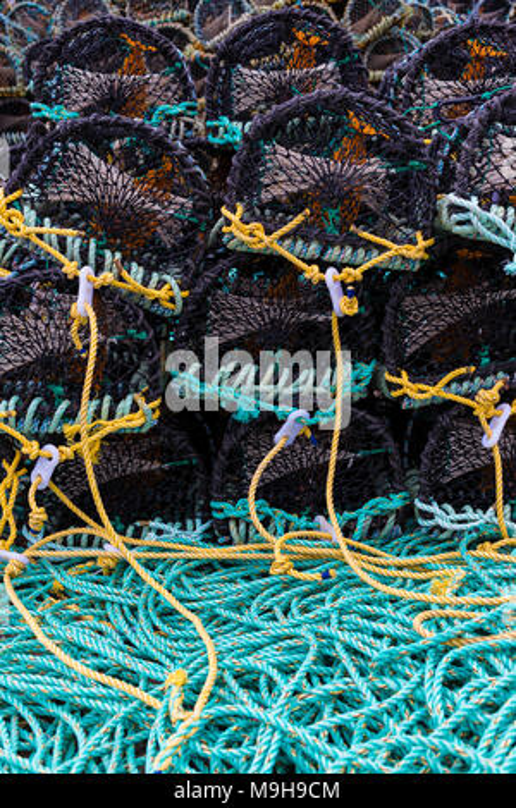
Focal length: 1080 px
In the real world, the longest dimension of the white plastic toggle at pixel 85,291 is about 0.10 meters.
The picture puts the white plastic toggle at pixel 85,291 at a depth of 2.35 meters.
